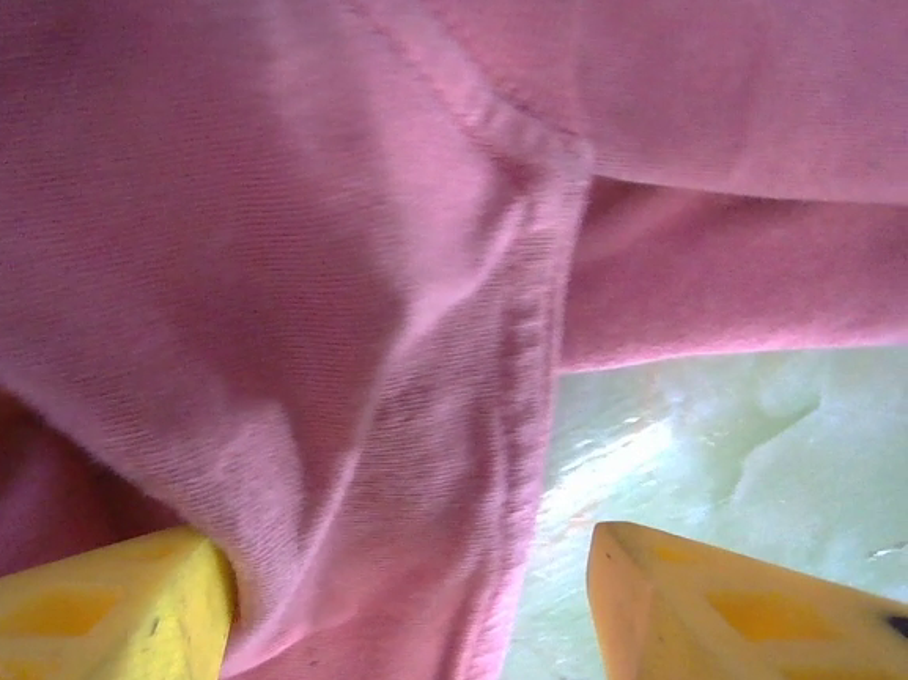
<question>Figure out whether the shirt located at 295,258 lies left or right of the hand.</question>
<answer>To center on the shirt located at 295,258, the arm must translate left.</answer>
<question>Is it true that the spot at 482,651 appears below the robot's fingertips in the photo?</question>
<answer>Yes.</answer>
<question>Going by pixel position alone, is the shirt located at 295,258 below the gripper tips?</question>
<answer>No.</answer>
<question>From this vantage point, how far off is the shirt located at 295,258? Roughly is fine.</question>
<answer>In this image, the depth of the shirt located at 295,258 is roughly 3 in.</answer>
